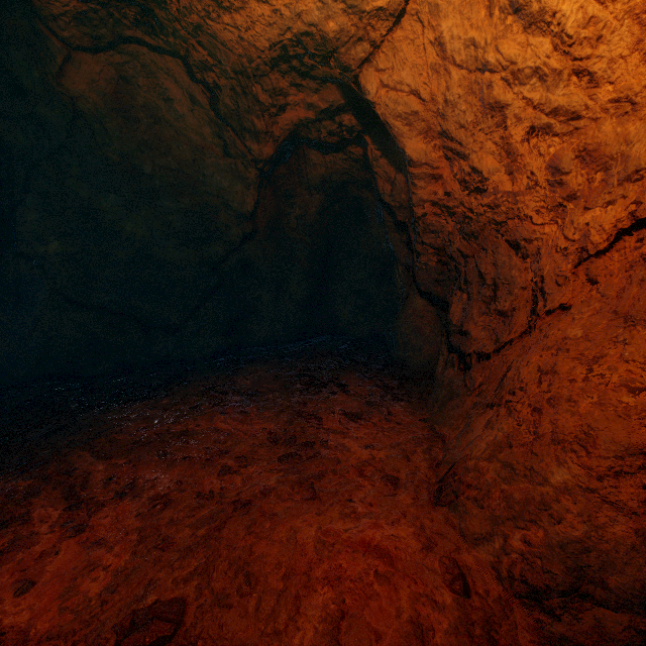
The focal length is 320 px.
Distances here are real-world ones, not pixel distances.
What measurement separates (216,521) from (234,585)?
451mm

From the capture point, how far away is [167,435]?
2887 mm

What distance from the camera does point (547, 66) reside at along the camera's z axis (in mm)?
2312

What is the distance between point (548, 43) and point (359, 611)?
353 cm

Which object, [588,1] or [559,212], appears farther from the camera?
[559,212]

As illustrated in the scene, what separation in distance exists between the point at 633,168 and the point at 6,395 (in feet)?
20.2

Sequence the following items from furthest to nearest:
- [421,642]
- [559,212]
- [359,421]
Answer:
[359,421] → [559,212] → [421,642]

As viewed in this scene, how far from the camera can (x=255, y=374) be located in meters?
4.38

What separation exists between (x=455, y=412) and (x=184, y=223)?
5.25m

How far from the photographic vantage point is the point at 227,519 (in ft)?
6.14

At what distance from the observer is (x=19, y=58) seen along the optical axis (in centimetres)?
423

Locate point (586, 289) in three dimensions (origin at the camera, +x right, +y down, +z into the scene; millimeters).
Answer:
(1714, -220, 2098)

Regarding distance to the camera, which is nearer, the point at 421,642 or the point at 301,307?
the point at 421,642

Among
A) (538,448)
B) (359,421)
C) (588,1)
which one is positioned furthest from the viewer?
(359,421)

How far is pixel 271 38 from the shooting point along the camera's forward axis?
12.1ft

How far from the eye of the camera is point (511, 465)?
68.8 inches

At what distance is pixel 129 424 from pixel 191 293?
324 cm

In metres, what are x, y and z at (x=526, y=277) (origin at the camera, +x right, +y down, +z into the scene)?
(1.81, -0.41, 2.87)

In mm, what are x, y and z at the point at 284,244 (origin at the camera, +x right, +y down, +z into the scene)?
(-734, -1477, 6098)

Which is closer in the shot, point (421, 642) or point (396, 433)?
point (421, 642)

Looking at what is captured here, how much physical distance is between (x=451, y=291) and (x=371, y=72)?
2.71 meters

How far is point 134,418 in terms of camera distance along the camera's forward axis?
3225 mm

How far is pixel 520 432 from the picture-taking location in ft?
6.01
